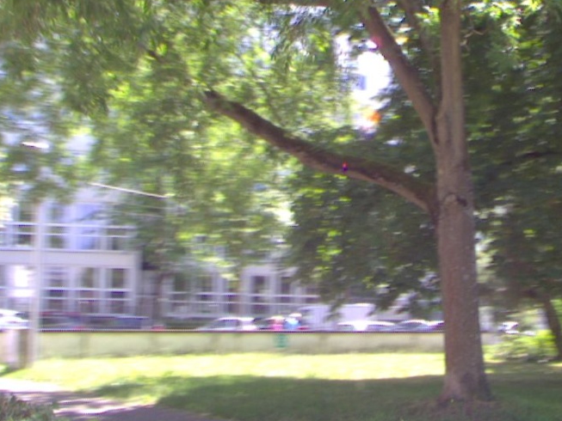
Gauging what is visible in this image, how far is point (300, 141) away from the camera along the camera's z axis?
37.7 ft

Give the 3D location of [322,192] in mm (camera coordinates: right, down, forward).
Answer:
(787, -320, 15891)

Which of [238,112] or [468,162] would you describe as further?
[238,112]

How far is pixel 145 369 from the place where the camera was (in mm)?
17746

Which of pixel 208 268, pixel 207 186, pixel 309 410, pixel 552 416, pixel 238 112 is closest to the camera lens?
pixel 552 416

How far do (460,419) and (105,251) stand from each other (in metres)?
44.2

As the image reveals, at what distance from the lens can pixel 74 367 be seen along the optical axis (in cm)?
1701

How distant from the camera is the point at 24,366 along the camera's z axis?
59.1ft

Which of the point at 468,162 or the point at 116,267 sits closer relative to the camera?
the point at 468,162

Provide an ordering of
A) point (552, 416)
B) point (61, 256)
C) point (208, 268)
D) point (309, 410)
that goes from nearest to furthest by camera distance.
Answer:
point (552, 416), point (309, 410), point (61, 256), point (208, 268)

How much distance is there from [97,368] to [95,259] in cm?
3395

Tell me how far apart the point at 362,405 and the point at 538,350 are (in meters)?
15.8

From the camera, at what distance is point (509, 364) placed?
22.2 meters

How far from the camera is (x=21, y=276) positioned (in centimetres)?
5531

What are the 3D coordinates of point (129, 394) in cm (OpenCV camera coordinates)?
(-229, 270, 1270)

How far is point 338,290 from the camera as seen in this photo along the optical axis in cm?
1558

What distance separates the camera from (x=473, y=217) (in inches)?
397

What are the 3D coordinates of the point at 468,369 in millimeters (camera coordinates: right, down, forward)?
(2222, 1807, 9825)

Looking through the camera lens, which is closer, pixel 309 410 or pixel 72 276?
pixel 309 410

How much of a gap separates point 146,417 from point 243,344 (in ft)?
45.9

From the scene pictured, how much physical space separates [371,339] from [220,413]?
17.0m

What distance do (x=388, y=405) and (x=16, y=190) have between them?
8.86m

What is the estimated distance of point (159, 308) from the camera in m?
45.5
